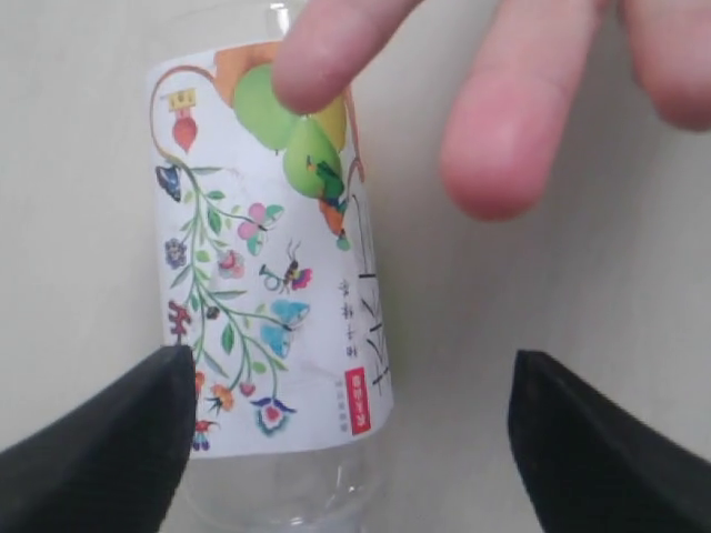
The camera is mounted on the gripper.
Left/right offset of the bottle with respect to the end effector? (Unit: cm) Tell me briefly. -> Looks like 2.1 centimeters left.
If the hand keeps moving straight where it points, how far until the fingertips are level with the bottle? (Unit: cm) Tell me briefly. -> The bottle is 3.0 centimeters ahead.
